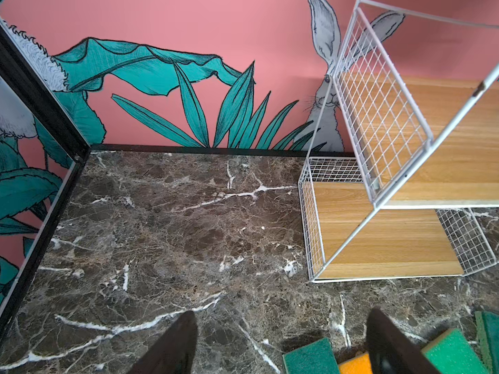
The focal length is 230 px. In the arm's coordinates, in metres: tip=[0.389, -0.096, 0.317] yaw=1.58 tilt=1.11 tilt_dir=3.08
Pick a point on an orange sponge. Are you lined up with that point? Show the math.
Orange sponge: at (354, 369)
Where the gripper would land if it went straight down: (249, 360)
Gap right in the image ≈ 0.148 m
Gap up in the image ≈ -0.011 m
Image right, in the arm's axes = (cos(yaw), sin(yaw)) = (cos(1.58), sin(1.58)) = (-0.009, 1.000)
Image up, in the arm's axes = (-sin(yaw), cos(yaw)) = (-1.000, -0.009)
Move = gap right × image right + gap up × image up = 0.148 × (-0.009, 1.000) + (-0.011) × (-1.000, -0.009) = (0.010, 0.148) m
Goal = tip + move = (0.389, -0.096) + (0.010, 0.148) = (0.399, 0.052) m
Length of the move = √(0.010² + 0.148²) = 0.148 m
Lined up (within 0.02 m)? 0.148 ≥ 0.02, so no
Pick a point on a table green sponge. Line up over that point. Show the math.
Table green sponge: at (448, 352)
Where the gripper would land if it went straight down: (249, 360)
Gap right in the image ≈ 0.303 m
Gap up in the image ≈ 0.006 m
Image right, in the arm's axes = (cos(yaw), sin(yaw)) = (cos(1.58), sin(1.58)) = (-0.009, 1.000)
Image up, in the arm's axes = (-sin(yaw), cos(yaw)) = (-1.000, -0.009)
Move = gap right × image right + gap up × image up = 0.303 × (-0.009, 1.000) + 0.006 × (-1.000, -0.009) = (-0.009, 0.303) m
Goal = tip + move = (0.389, -0.096) + (-0.009, 0.303) = (0.380, 0.207) m
Length of the move = √((-0.009)² + 0.303²) = 0.303 m
Lined up to begin with (within 0.02 m)? 0.303 ≥ 0.02, so no
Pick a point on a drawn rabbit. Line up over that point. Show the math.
Drawn rabbit: at (326, 37)
Where the gripper would land if it went straight down: (249, 360)
Gap right in the image ≈ 0.095 m
Gap up in the image ≈ 0.413 m
Image right, in the arm's axes = (cos(yaw), sin(yaw)) = (cos(1.58), sin(1.58)) = (-0.009, 1.000)
Image up, in the arm's axes = (-sin(yaw), cos(yaw)) = (-1.000, -0.009)
Move = gap right × image right + gap up × image up = 0.095 × (-0.009, 1.000) + 0.413 × (-1.000, -0.009) = (-0.414, 0.091) m
Goal = tip + move = (0.389, -0.096) + (-0.414, 0.091) = (-0.025, -0.005) m
Length of the move = √((-0.414)² + 0.091²) = 0.424 m
Lined up to begin with (within 0.02 m)? 0.424 ≥ 0.02, so no
